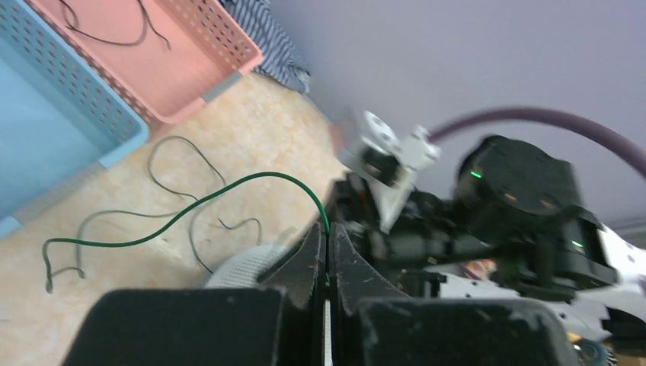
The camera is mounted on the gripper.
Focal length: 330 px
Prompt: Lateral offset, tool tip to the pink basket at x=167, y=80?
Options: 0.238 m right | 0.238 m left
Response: 0.238 m left

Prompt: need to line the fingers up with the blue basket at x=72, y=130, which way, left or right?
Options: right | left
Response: left

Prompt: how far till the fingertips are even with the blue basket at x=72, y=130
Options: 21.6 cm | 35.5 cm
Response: 21.6 cm

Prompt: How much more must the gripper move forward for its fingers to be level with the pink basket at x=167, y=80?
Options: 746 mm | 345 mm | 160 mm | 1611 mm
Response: 345 mm

